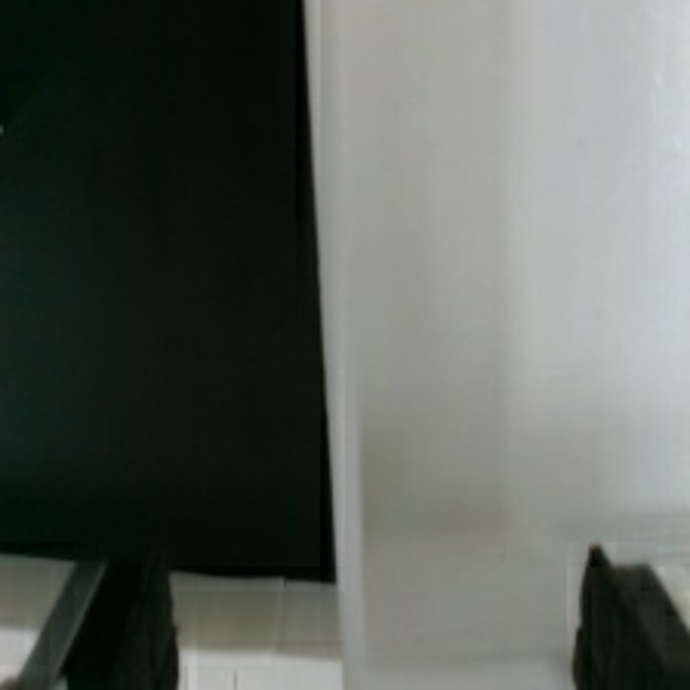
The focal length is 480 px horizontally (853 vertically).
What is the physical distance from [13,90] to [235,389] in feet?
0.356

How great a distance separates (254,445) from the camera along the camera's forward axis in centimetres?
21.4

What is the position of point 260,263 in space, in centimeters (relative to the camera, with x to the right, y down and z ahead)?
(-3.7, -1.8, 20.0)

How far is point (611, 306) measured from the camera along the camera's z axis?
0.642ft

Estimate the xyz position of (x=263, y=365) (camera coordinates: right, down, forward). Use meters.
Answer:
(-0.037, 0.006, 0.208)

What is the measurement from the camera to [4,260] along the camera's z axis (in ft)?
0.664

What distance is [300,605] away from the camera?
214mm

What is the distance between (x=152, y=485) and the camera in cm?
21.8

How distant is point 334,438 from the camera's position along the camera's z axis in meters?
0.186

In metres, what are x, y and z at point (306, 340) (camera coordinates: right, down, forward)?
(-0.018, 0.000, 0.205)

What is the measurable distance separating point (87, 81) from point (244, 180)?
0.064 metres

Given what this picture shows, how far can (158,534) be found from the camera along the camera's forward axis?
22.2cm

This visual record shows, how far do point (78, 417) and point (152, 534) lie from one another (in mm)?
43

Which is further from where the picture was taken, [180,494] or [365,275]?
[180,494]

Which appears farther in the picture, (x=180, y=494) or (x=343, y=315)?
(x=180, y=494)

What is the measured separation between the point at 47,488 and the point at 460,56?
206 mm

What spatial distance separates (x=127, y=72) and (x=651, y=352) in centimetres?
21.7

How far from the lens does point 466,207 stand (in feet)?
0.635

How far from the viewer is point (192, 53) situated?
0.615 ft

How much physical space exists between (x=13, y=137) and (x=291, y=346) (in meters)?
0.119
